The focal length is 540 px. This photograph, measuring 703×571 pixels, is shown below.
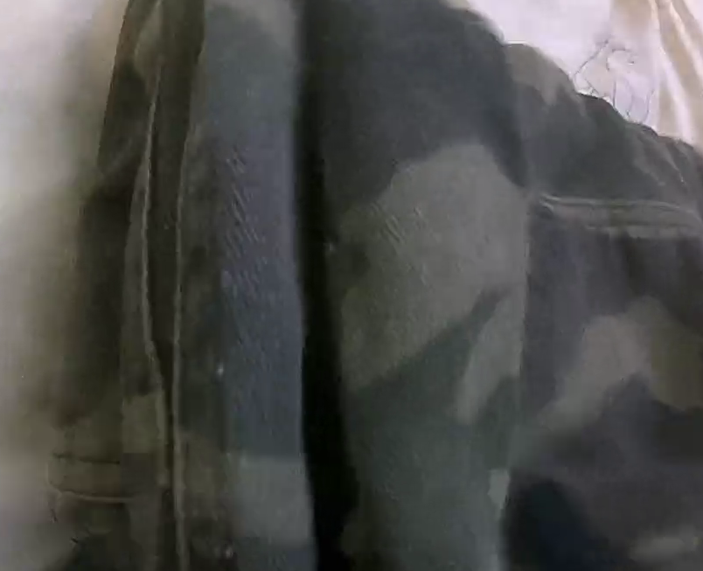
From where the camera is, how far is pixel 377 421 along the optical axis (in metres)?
0.065

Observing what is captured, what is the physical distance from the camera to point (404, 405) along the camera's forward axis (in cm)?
6.6

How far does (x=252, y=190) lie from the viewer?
64mm

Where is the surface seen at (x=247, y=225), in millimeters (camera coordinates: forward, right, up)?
(63, -12, 7)

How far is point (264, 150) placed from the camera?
0.066 meters

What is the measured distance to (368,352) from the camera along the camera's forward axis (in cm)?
6.7

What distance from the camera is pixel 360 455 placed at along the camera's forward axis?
0.064 metres

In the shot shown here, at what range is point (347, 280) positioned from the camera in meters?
0.069

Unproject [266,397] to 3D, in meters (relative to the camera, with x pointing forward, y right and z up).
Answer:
(0.058, -0.009, -0.012)

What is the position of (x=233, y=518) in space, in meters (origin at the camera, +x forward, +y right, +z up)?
(0.053, -0.013, -0.025)

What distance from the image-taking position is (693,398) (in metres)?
0.132

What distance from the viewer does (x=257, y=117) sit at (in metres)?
0.066
